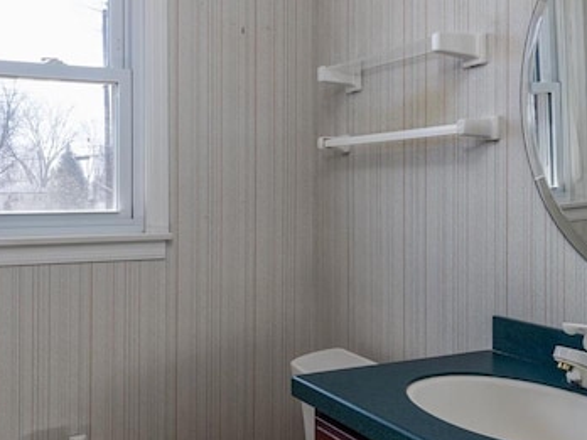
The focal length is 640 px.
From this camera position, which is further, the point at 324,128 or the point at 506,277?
the point at 324,128

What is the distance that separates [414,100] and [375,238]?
1.45 ft

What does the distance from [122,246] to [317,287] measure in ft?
2.45

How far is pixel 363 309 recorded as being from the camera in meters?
2.09

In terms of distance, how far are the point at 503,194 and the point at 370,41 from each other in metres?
0.71

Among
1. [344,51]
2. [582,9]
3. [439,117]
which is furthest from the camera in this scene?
[344,51]

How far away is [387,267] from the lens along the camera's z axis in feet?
6.49

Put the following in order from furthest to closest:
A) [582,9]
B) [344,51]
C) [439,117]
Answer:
1. [344,51]
2. [439,117]
3. [582,9]

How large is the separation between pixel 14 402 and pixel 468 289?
1326mm

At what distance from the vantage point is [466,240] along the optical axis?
5.56 feet

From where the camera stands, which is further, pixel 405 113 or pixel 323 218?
pixel 323 218

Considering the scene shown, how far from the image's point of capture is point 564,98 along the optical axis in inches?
56.9

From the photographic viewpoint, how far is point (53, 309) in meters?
1.87

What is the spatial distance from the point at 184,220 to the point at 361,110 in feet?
2.22

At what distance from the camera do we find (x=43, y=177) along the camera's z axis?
1914mm

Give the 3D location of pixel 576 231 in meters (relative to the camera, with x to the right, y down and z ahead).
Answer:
(0.59, 0.02, 1.42)

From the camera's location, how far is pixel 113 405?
198cm

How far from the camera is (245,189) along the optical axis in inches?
86.7

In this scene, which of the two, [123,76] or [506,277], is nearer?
[506,277]

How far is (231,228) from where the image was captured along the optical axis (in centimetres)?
218

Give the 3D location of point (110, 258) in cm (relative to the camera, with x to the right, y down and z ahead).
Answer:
(-58, 12, 196)

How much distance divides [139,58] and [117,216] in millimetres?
523

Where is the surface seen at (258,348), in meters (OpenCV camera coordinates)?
(-0.13, 0.45, 2.25)
